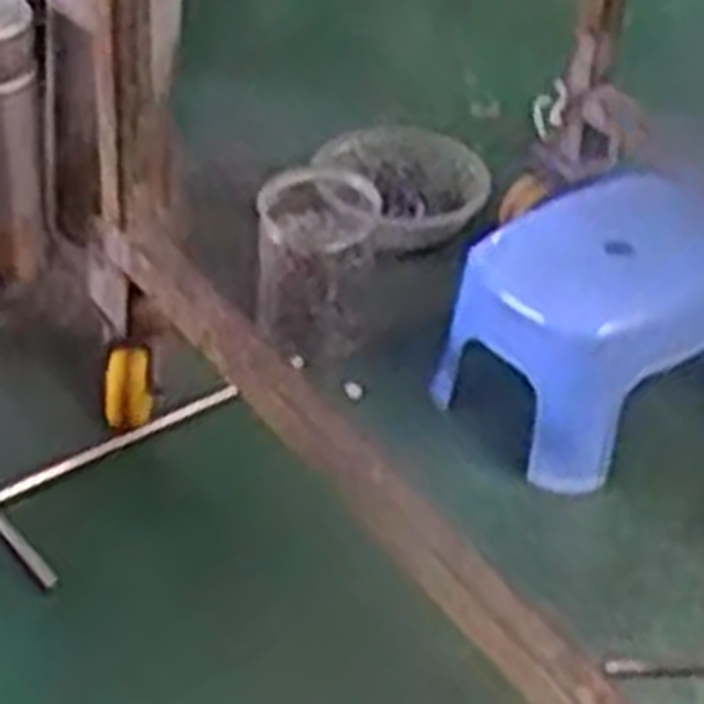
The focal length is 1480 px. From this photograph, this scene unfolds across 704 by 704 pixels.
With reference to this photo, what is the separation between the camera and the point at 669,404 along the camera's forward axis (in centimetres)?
126.1

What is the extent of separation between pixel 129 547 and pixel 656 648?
1.247 feet

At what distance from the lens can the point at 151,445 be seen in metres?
1.161

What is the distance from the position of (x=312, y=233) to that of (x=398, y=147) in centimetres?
21.0

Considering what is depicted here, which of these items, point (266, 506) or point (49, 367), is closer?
point (266, 506)

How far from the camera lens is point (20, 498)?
1.115 meters

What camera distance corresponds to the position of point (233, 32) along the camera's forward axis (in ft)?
6.141

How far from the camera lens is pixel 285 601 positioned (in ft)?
3.336

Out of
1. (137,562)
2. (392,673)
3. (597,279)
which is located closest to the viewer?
(392,673)

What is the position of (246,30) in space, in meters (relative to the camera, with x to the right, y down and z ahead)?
(-0.136, -0.416, 1.898)

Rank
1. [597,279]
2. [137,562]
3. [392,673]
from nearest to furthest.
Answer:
[392,673]
[137,562]
[597,279]

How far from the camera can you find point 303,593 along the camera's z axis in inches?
40.12

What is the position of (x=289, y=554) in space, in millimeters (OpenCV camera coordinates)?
(-44, 142, 1049)

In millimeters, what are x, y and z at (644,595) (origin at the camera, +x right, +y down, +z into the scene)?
(212, 176, 1079)

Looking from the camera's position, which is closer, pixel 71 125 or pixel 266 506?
pixel 266 506

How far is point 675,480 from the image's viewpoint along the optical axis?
1186mm

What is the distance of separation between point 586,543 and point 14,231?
554 millimetres

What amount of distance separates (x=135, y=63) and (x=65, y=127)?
0.268 meters

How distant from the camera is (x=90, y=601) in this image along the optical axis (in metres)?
1.039

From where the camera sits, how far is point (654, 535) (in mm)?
1137

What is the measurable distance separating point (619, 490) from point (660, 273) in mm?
178

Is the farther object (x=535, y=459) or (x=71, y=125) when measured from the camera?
(x=71, y=125)

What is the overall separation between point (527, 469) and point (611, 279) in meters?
0.173
